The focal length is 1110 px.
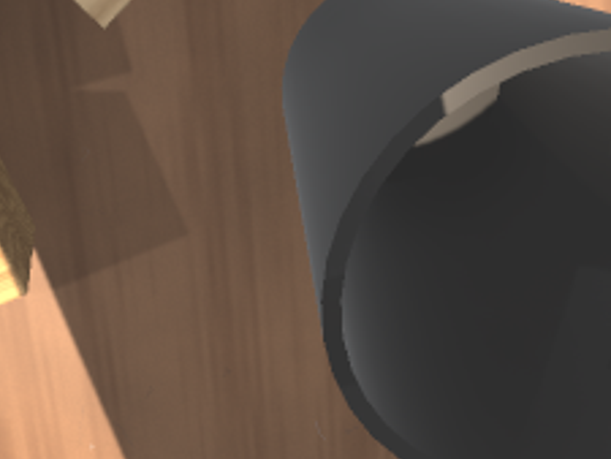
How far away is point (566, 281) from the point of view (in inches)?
9.09

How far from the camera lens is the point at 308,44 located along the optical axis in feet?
0.816

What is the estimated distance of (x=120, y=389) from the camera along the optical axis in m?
0.297

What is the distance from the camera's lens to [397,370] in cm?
20.2

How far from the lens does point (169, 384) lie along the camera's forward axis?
299mm

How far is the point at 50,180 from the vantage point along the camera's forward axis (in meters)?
0.270

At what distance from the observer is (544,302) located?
22.9 centimetres

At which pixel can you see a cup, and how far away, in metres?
[552,229], 0.243 metres

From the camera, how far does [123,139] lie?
0.270 metres
